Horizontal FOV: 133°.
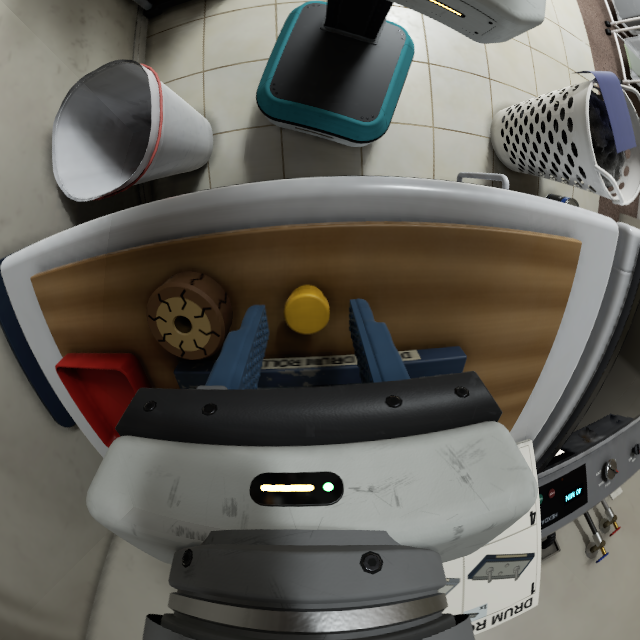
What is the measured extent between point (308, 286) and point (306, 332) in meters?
0.03

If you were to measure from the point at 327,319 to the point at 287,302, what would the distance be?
0.03 metres

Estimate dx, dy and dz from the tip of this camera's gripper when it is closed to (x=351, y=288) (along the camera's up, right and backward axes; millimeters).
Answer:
(19, 28, -16)

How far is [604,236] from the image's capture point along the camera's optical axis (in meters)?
0.17

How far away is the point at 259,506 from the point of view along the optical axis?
45 mm

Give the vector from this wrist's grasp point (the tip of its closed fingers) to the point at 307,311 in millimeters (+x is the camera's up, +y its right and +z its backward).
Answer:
(3, 0, 0)

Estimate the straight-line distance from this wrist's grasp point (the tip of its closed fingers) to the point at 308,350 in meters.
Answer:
0.05

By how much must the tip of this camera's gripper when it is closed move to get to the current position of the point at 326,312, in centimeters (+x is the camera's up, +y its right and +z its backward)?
(0.3, 1.1, -0.1)

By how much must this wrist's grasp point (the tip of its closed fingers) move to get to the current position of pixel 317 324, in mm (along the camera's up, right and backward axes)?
(-5, 6, -5)

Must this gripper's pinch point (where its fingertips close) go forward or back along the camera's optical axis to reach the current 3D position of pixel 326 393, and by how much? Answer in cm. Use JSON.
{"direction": "back", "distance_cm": 8.9}

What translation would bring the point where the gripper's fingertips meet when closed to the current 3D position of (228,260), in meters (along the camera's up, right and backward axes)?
(0.036, -0.052, -0.004)

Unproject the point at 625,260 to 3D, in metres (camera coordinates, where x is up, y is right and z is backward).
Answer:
(0.077, 0.397, -0.193)

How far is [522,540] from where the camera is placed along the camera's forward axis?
0.23 m

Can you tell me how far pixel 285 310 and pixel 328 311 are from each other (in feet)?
0.08

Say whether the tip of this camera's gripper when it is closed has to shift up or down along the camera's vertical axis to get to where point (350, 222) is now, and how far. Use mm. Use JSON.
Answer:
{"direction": "up", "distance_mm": 59}

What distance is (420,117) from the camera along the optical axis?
0.86 meters

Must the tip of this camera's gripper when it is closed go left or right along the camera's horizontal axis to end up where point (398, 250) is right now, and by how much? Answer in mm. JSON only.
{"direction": "right", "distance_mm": 57}

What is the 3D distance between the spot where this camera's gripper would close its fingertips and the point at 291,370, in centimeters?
4.9

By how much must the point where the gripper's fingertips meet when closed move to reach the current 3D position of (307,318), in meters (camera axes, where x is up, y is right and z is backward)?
(-0.001, 0.000, -0.002)

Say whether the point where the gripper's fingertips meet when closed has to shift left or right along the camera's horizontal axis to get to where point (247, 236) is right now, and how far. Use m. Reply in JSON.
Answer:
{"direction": "left", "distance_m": 0.038}
